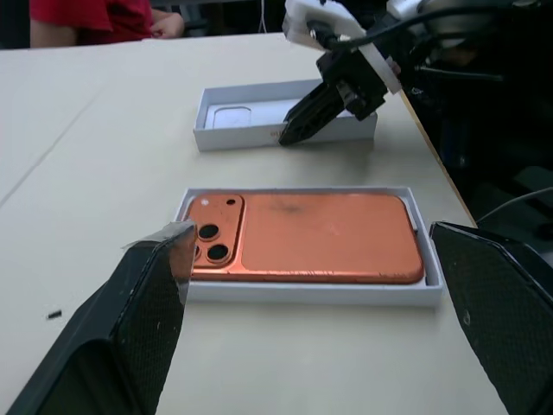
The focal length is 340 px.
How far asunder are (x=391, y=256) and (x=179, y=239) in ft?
0.557

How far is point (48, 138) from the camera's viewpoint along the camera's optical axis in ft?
1.275

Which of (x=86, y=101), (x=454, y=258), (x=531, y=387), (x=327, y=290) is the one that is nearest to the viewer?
(x=531, y=387)

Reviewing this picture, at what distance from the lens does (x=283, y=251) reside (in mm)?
229

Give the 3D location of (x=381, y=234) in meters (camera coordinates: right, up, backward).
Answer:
(0.073, -0.018, -0.236)

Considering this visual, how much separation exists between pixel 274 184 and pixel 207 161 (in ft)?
0.254

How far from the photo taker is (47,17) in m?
0.800

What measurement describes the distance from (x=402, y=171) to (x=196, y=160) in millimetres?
198

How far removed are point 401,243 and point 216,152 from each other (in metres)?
0.204

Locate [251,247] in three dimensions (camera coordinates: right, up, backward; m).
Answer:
(-0.017, -0.026, -0.233)

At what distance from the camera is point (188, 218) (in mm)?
258

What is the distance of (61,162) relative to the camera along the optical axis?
0.350 meters

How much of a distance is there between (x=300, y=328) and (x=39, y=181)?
0.965ft

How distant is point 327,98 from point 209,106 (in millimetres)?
179

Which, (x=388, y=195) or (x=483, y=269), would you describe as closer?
(x=483, y=269)

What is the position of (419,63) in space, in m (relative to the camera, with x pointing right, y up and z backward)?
(0.118, 0.120, -0.278)

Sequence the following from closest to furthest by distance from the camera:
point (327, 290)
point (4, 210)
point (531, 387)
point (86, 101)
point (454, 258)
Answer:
1. point (531, 387)
2. point (454, 258)
3. point (327, 290)
4. point (4, 210)
5. point (86, 101)

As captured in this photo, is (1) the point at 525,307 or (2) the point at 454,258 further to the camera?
(2) the point at 454,258

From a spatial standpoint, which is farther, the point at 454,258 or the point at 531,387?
the point at 454,258

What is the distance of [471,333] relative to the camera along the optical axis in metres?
0.082

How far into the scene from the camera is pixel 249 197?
0.268m

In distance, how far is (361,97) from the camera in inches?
11.29

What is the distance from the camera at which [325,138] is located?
0.348m
